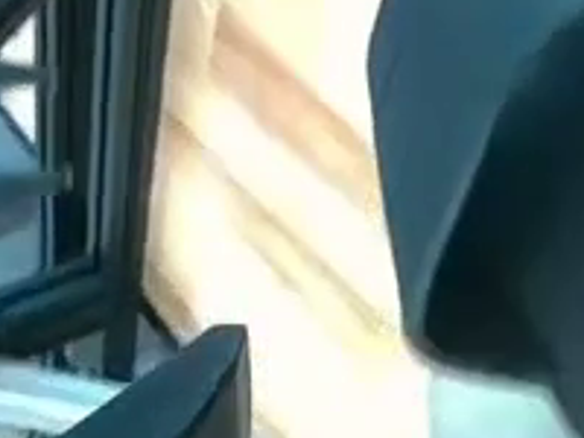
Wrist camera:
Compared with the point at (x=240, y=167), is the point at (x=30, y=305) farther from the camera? yes
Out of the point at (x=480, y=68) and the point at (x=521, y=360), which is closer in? the point at (x=480, y=68)
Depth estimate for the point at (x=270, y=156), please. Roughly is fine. roughly 33 centimetres
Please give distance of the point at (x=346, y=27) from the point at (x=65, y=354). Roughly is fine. roughly 24 centimetres
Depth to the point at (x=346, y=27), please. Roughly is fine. roughly 28 centimetres
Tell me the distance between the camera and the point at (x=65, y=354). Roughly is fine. roughly 45 centimetres
